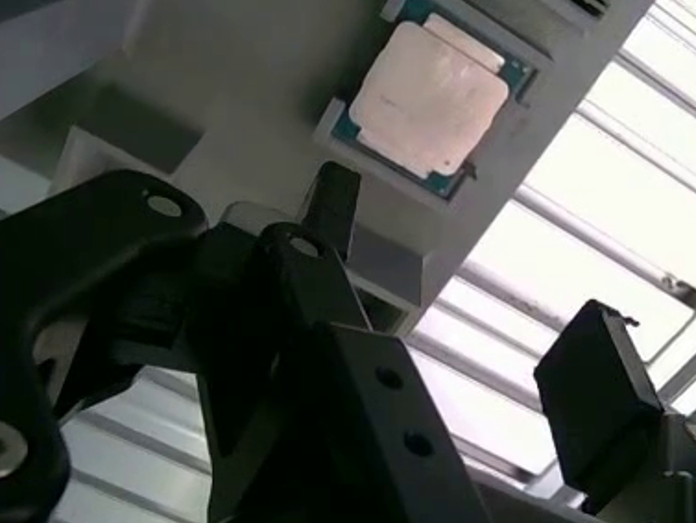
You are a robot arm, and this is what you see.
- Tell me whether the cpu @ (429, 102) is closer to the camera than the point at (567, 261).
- yep
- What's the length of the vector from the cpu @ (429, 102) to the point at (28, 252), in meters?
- Around 0.175 meters.
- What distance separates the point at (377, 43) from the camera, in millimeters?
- Looks like 250 millimeters.
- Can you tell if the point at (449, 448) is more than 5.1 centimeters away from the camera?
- yep
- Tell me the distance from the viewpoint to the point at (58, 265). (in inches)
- Close to 3.5 inches.
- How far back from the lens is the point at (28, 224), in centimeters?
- Approximately 9.2 centimeters.
